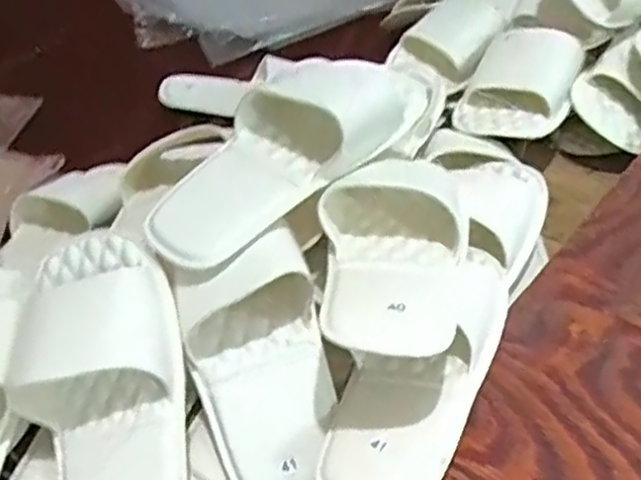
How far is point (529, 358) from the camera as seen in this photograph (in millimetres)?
454

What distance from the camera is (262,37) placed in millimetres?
939

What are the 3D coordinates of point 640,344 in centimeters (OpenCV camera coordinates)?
(21.7, 7.1, 46.3)

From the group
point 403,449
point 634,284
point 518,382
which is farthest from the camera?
point 634,284

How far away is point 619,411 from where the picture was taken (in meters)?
0.424

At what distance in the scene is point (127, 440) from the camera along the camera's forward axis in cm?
42.3

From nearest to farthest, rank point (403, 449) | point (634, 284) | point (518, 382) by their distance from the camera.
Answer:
point (403, 449) < point (518, 382) < point (634, 284)

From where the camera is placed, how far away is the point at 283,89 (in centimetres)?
48.5

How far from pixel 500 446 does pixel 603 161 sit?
1.377 feet

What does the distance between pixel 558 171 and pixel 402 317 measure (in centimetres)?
39.2

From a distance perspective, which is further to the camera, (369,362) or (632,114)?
(632,114)

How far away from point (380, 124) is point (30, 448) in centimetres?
33.0

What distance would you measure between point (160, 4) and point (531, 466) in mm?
960

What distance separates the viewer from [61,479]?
0.425 meters

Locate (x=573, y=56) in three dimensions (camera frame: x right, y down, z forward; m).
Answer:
(0.256, -0.186, 0.690)

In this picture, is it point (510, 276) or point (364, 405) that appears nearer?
point (364, 405)

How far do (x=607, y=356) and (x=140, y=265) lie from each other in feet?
1.047

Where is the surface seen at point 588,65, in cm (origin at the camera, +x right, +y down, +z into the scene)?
(28.5, -18.6, 72.6)

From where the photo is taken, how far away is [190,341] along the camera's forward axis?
452 millimetres

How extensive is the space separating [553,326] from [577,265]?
0.070 meters

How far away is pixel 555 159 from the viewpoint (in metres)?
0.722

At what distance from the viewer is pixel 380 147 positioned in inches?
19.42

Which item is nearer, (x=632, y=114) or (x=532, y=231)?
(x=532, y=231)
